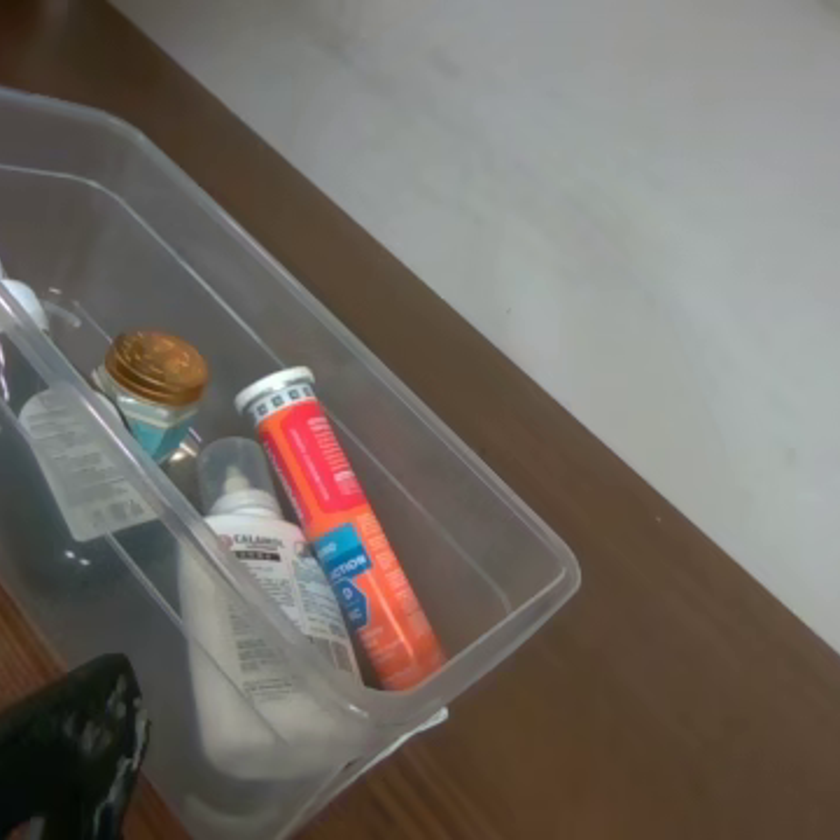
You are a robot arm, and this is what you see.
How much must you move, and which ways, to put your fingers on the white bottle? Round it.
Left by 3 inches, down by 4 inches, forward by 4 inches.
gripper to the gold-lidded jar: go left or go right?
Left.
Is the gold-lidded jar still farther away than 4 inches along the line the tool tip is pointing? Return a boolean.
True
